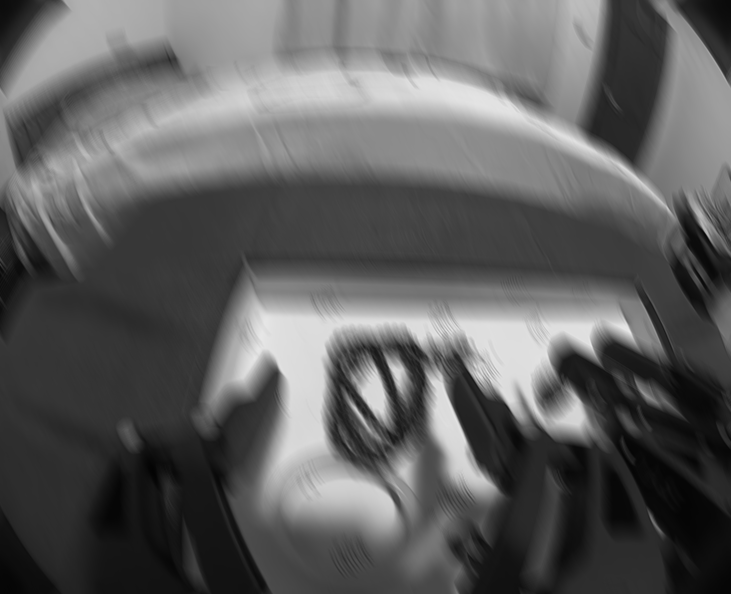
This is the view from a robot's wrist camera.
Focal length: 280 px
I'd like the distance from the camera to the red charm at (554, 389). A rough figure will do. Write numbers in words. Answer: one hundred thirty-six millimetres
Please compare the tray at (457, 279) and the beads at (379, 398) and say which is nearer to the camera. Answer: the beads
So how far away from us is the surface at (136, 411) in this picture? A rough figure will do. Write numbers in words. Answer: one hundred twenty-two millimetres
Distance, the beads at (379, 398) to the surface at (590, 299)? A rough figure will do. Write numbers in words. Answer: one hundred eighty-seven millimetres
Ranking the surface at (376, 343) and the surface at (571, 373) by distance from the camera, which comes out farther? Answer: the surface at (376, 343)
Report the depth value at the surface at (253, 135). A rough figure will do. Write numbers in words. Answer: three hundred thirty-eight millimetres
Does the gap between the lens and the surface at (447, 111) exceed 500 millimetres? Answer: no
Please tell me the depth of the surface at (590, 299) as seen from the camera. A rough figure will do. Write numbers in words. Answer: one hundred seventy-seven millimetres
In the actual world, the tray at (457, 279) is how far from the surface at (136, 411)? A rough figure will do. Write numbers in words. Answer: two hundred twenty-three millimetres
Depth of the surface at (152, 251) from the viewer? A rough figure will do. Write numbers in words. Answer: two hundred thirty-three millimetres
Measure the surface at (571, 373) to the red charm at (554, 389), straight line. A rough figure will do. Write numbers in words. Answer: thirty-seven millimetres
